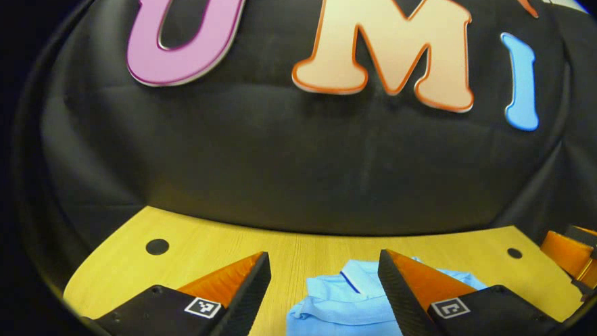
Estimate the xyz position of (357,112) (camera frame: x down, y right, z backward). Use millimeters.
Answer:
(-99, 90, -319)

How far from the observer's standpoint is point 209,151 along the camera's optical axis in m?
0.362

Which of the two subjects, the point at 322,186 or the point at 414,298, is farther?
the point at 322,186

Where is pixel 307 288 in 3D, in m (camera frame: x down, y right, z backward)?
(0.215, 0.007, -0.293)

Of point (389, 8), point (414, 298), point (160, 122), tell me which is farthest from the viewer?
point (160, 122)

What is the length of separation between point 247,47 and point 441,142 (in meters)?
0.380

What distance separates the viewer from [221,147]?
35.8cm

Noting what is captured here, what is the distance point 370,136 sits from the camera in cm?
33.3

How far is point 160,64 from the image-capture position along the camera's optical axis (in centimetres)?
28.7

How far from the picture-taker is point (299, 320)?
0.754 ft

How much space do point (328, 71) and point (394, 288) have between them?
314mm

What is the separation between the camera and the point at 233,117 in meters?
0.333

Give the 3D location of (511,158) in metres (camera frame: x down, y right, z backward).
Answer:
(-0.024, 0.494, -0.320)

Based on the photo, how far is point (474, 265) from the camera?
29.1 cm

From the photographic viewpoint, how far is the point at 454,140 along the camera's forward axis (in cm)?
32.0

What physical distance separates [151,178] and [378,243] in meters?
0.517

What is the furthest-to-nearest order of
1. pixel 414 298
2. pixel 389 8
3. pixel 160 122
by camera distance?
pixel 160 122, pixel 389 8, pixel 414 298

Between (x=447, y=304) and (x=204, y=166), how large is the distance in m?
0.405

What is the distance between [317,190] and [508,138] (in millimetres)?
446

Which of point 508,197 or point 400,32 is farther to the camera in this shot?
point 508,197

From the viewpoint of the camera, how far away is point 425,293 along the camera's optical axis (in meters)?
0.074

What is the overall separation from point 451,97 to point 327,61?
0.744 feet
